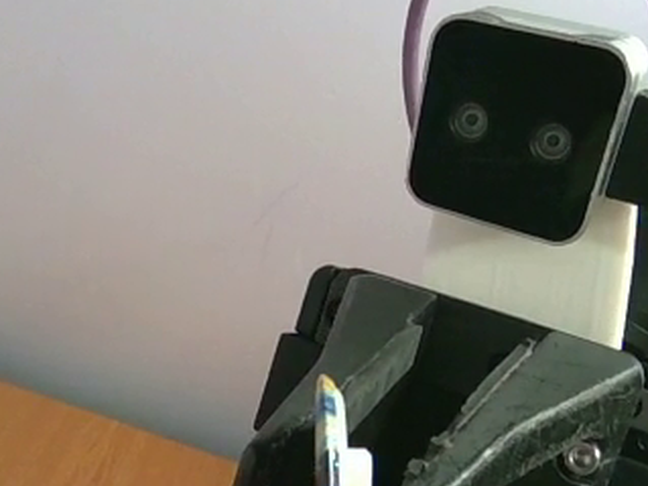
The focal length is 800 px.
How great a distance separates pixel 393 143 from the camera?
0.72 m

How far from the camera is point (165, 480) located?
2.412 feet

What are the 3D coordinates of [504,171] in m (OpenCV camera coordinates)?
(0.039, -0.015, 0.176)

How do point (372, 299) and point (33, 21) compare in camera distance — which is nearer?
point (372, 299)

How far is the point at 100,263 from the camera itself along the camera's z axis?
2.592 feet

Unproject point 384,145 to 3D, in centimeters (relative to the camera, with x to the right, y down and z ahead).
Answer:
(5.4, -8.5, 72.4)

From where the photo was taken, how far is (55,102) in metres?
0.74

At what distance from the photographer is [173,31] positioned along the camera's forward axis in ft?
2.33

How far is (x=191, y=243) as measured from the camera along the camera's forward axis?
2.538 ft

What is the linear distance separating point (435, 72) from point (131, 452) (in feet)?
2.17

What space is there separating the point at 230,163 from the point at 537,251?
578 millimetres

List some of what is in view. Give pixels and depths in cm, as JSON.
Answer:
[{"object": "disc", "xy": [330, 464], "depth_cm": 8.6}]

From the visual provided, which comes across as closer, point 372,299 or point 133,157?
point 372,299

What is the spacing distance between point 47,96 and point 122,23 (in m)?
0.10

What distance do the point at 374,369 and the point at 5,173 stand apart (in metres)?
0.71

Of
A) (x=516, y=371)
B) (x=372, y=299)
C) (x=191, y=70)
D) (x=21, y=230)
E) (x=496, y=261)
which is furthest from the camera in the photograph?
(x=21, y=230)

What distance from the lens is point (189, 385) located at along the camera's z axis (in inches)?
32.35

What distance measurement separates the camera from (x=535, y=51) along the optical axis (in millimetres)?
167
